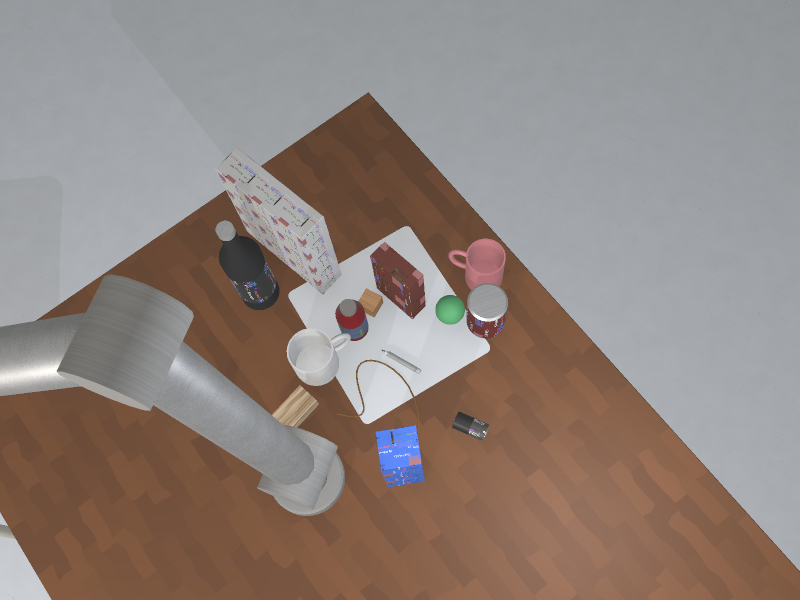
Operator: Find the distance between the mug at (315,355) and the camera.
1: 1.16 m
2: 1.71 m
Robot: 2: 1.71 m
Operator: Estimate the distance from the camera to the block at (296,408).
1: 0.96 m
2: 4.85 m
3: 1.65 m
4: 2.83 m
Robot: 3: 1.65 m
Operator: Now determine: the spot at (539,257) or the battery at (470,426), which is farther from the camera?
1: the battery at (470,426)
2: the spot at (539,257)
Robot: 2: the spot at (539,257)
